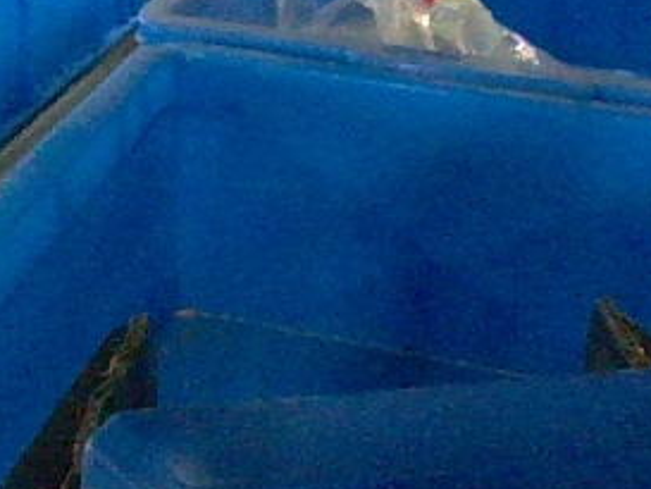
### I want to know how far the spot at pixel [79, 456] is from the camera.
[A] 7.2 centimetres [B] 10.7 centimetres
A

### Is the spot at pixel [645, 172] nearer than 30 centimetres to the camera or not?
[A] Yes [B] No
B

### The spot at pixel [580, 149] is how far from the spot at pixel [20, 110]?
[A] 22.0 centimetres [B] 45.9 centimetres
B

### how far is the spot at pixel [521, 44] from the spot at pixel [67, 440] in real life
[A] 8.4 centimetres [B] 77.9 centimetres [C] 37.0 centimetres [D] 17.6 centimetres
B

